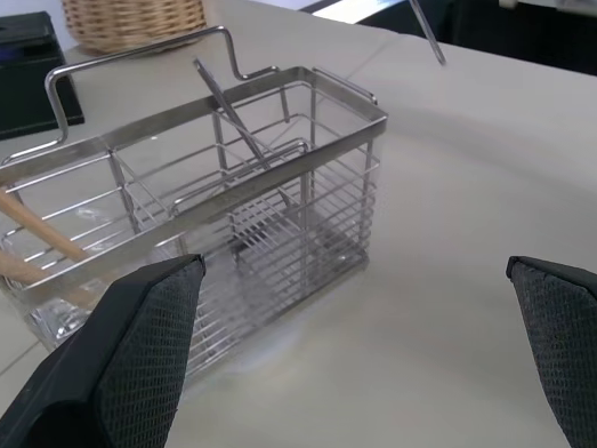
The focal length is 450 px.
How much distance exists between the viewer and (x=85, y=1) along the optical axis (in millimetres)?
639

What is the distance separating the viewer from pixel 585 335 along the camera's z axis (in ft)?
0.236

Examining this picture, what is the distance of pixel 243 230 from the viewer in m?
0.339

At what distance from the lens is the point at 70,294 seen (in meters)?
0.192

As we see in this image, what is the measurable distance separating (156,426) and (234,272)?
0.261 metres

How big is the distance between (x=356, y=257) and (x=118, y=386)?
0.296 metres

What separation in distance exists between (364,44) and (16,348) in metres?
0.609

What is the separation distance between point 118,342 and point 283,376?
9.17 inches

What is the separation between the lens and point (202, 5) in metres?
0.698

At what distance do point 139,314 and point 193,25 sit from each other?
0.714 metres

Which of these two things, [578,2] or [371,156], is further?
[578,2]

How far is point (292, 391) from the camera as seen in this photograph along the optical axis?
0.902 ft

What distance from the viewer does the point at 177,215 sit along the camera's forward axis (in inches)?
7.84

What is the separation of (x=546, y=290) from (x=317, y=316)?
0.776ft

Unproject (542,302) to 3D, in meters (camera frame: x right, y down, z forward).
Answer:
(0.049, 0.016, 0.088)

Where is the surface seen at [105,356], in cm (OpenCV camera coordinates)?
(-2.6, 1.8, 6.1)

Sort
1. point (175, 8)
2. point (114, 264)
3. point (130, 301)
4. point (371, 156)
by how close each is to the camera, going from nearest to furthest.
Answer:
point (130, 301) → point (114, 264) → point (371, 156) → point (175, 8)

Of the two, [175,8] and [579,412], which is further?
[175,8]

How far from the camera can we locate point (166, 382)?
0.078 meters

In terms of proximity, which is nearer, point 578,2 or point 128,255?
point 128,255

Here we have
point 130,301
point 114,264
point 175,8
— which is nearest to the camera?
point 130,301

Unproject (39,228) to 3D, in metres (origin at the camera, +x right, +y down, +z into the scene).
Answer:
(-0.126, 0.002, 0.223)

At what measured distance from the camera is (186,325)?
0.303 ft
